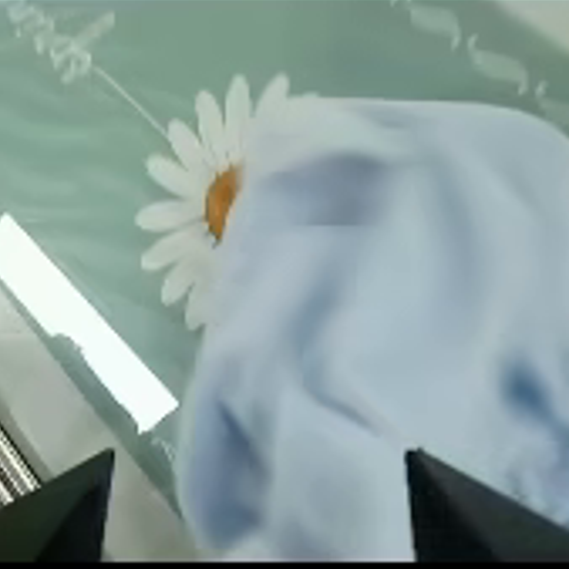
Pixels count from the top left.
**which is nearer, the point at 15,233 or the point at 281,45**
point at 281,45

**The point at 308,82 closer than 20 in to the lens? Return a boolean.**
True

**What depth would a depth sensor at the camera report for the point at 183,368 in inches? Leave out the unit.**
15.3

**From this vantage point, how far off is the point at 281,92 in inches? Leave out the unit.**
14.4

**Depth reading at the point at 79,392 in inches? Leave out the unit.**
16.5

**How far is the point at 1,523 from me, looking through this camera in inches? Leave out the unit.**
5.6

**How far apart are the point at 15,233 and the point at 183,368 in real space, point to point in inches? Leave out the unit.**
5.6

